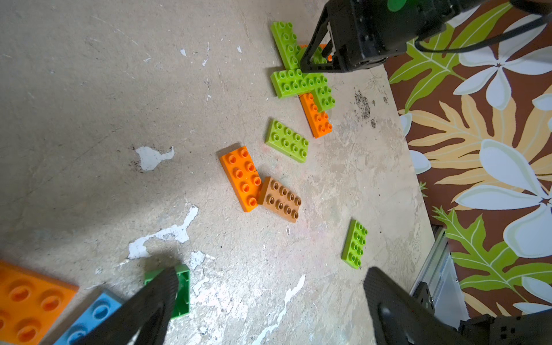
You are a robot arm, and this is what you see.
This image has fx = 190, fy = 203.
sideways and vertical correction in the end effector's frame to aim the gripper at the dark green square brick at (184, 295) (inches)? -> 2.8 to the left; 2.6 down
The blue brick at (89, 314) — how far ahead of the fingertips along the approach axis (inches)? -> 0.5
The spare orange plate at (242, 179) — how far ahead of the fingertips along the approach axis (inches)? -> 4.8
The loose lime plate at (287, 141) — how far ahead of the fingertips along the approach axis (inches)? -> 7.0
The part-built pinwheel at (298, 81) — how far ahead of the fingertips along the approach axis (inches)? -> 9.1
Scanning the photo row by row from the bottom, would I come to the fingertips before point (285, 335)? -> no
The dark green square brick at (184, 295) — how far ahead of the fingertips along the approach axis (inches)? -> 1.3
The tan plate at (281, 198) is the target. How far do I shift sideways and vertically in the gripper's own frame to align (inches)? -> 0.4 to the right; 1.6 down
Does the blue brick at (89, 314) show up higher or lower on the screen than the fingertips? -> lower
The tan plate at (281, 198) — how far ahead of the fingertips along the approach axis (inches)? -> 4.9
